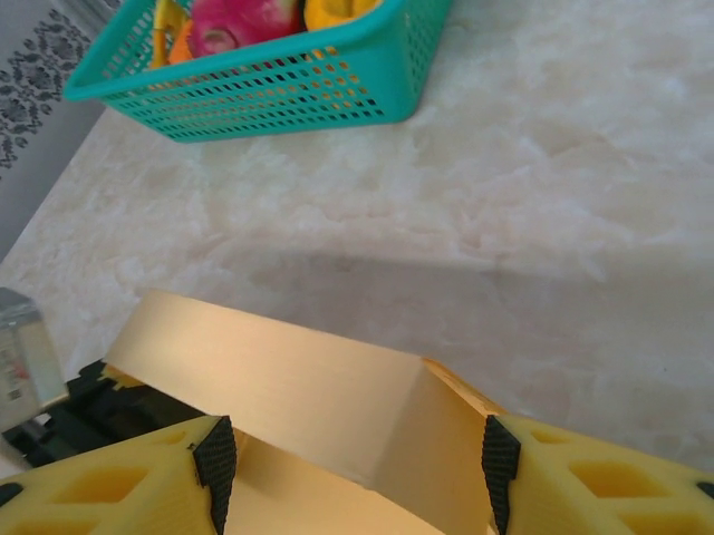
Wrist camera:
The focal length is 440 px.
farther from camera: the spot at (690, 341) than the box at (291, 385)? (Y/N)
Y
In this picture, how far from the camera is the spot at (570, 144)? Give it in mm. Just the number.
270
Is the spot at (112, 194) at less than 1000 millimetres from the camera? (Y/N)
Y
Is the spot at (8, 190) nearer to the camera than the spot at (661, 210), or the other way round?
spot at (661, 210)
Which is the more distant of the spot at (258, 501) and the spot at (442, 375)?
spot at (258, 501)
